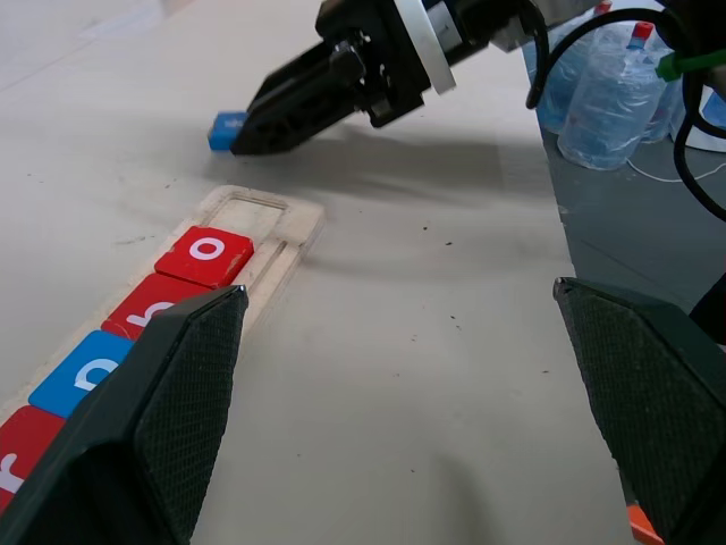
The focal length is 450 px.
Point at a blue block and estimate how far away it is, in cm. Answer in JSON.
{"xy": [226, 131], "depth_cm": 23.4}
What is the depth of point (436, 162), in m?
0.26
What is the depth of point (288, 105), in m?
0.21
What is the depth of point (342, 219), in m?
0.22
